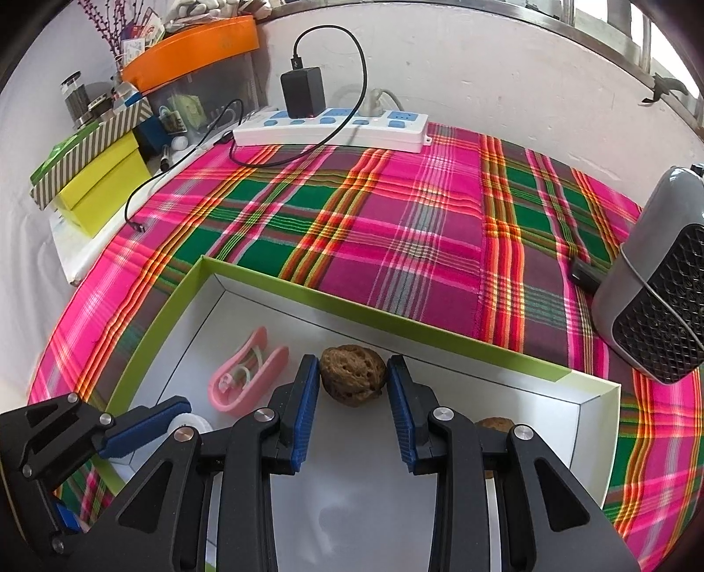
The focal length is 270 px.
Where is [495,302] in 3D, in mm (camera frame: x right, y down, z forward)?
(89, 4, 150)

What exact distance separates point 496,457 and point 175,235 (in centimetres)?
27.7

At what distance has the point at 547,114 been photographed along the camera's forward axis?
0.243 metres

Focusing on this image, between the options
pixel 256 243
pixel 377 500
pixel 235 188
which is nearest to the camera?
pixel 377 500

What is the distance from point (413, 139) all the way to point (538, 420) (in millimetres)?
269

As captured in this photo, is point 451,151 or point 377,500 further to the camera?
point 451,151

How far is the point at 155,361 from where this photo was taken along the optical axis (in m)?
0.122

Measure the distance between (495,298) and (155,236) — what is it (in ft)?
0.980

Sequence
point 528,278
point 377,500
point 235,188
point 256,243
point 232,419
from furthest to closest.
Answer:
point 235,188
point 256,243
point 528,278
point 232,419
point 377,500

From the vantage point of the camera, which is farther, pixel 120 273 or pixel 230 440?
pixel 120 273

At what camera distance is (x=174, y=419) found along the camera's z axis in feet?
0.341

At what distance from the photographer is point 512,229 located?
0.601 feet

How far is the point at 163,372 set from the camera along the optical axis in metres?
0.129

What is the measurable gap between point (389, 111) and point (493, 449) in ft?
1.146

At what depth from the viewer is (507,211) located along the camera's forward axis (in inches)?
7.82

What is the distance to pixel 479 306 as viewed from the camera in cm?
14.9

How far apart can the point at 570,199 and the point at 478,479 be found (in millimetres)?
305

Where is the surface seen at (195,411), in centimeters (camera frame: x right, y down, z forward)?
(-8.7, 6.5, 12.4)

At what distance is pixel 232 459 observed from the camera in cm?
5.7

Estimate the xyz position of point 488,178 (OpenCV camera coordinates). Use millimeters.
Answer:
(138, -117, 227)

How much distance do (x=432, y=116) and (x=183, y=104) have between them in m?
0.405

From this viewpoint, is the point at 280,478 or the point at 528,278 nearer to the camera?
the point at 280,478

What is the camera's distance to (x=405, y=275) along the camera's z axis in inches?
6.46
